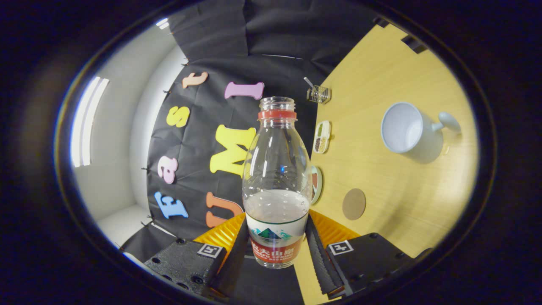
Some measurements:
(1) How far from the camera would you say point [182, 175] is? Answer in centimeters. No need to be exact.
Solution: about 85 cm
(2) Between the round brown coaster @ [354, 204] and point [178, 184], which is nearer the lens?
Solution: the round brown coaster @ [354, 204]
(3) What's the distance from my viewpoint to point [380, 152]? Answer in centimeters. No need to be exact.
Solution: about 23 cm
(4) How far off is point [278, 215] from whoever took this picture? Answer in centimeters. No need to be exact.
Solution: about 10 cm
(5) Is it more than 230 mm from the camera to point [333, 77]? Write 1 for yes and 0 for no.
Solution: 1
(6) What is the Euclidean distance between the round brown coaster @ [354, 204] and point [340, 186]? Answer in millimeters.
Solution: about 108 mm
